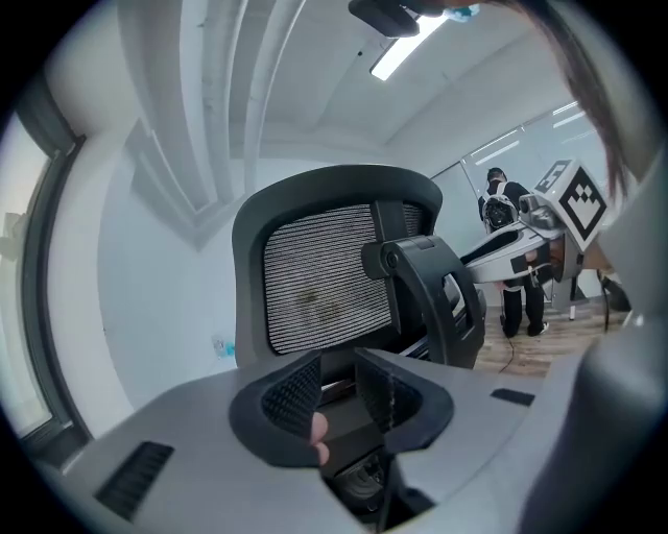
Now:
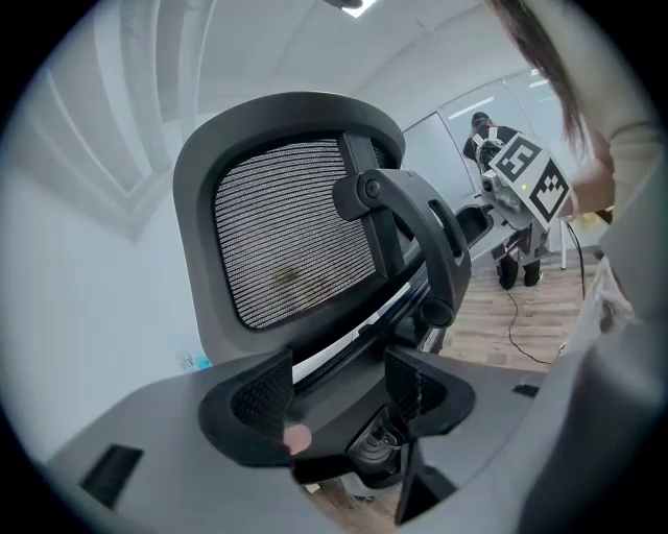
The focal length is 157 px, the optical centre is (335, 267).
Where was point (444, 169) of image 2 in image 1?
[463, 217]
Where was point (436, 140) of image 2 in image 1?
[457, 189]
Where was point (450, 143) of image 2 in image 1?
[471, 192]
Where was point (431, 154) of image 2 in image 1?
[452, 202]
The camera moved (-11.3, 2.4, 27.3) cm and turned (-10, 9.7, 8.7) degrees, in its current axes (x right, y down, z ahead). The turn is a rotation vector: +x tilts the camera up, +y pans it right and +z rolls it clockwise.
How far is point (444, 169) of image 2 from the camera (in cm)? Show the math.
Same point in image 1: (463, 217)
Lens distortion: too large to triangulate
Depth ~ 174.1 cm
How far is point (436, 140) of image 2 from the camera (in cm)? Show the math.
Same point in image 1: (457, 189)
Lens distortion: too large to triangulate
Depth ~ 159.6 cm
